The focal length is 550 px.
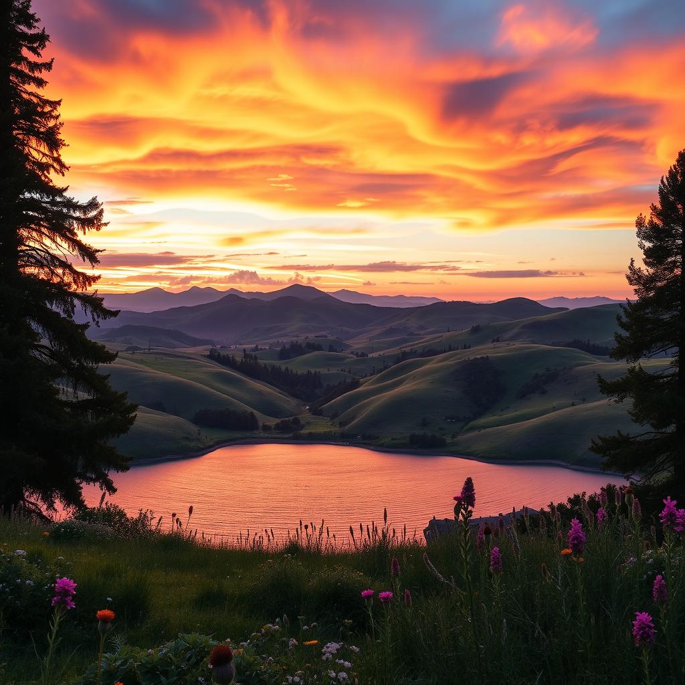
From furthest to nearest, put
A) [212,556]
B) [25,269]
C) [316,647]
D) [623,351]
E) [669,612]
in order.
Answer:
[623,351] → [25,269] → [212,556] → [316,647] → [669,612]

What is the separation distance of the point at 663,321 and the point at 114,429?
2546 cm

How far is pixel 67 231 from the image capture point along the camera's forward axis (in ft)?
68.2

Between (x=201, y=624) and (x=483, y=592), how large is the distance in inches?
173

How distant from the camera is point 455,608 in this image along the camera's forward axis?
5.97 m

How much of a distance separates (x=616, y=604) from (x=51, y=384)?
2054cm

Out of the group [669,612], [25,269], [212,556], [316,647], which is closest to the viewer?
[669,612]

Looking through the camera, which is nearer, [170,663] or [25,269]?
[170,663]

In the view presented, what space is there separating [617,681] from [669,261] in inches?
1123

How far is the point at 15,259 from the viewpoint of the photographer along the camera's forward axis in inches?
776

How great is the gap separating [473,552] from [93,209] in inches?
760

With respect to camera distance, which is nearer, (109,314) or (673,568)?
(673,568)

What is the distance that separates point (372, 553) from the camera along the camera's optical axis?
38.7 feet

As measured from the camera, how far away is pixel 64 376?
21109 millimetres

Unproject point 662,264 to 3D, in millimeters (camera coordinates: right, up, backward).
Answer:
(16332, 3976, -28188)

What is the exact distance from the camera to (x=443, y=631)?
17.1 feet

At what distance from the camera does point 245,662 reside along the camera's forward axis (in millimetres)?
5160

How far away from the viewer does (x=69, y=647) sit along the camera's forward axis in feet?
23.2

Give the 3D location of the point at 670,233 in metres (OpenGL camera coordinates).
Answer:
(16.87, 5.59, -28.41)

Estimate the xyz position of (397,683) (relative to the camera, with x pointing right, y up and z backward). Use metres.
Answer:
(0.49, -3.04, -4.93)

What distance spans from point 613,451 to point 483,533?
26.1 metres

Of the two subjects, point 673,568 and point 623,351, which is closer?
point 673,568

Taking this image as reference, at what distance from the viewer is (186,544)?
1348 cm
